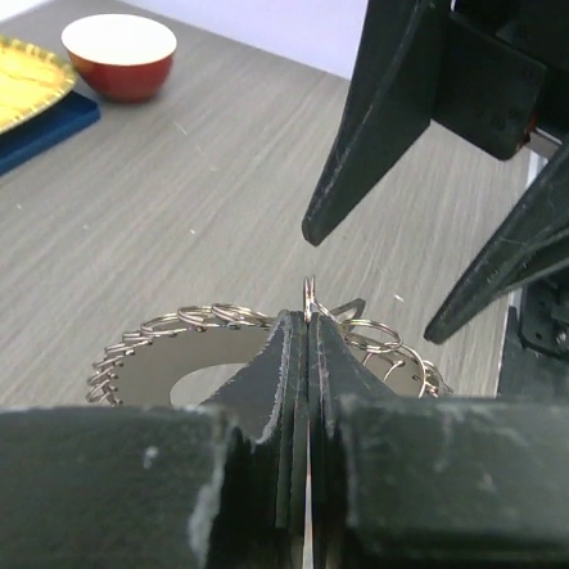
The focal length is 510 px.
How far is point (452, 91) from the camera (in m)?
0.190
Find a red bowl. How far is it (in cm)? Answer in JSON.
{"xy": [95, 45], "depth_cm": 56.3}
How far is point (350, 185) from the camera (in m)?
0.183
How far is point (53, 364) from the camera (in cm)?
34.7
